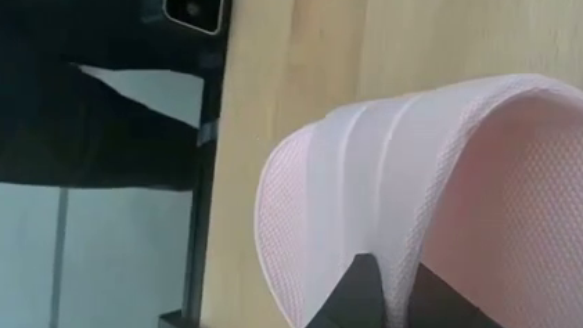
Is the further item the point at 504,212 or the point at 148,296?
the point at 148,296

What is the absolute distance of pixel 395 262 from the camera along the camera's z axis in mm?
90

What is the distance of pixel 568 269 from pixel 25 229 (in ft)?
8.91

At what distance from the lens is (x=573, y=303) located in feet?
0.42

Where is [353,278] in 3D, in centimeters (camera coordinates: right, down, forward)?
(1.3, 2.3, 8.8)

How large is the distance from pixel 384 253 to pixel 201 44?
0.27 m

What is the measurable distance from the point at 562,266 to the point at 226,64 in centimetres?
26.6

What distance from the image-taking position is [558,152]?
12.8 centimetres

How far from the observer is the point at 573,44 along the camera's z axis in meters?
0.16

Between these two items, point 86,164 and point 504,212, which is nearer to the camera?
point 504,212

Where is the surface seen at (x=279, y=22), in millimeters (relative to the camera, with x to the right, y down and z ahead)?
(-7, -93, 307)

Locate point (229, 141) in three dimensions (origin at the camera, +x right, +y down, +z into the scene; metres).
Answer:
(-0.043, -0.015, 0.329)

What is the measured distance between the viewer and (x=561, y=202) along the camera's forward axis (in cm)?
13.0

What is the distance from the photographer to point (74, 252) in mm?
2116

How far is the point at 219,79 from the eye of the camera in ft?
1.11

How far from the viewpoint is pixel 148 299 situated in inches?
69.26

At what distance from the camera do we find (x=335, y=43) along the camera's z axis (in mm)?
276

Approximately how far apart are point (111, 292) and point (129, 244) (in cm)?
24.7

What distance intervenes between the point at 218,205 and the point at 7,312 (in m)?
2.73

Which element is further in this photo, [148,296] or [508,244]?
[148,296]

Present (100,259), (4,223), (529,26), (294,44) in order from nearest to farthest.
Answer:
(529,26) → (294,44) → (100,259) → (4,223)

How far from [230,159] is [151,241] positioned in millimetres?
1540

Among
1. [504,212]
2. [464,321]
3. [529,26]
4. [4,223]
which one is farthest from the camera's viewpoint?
[4,223]
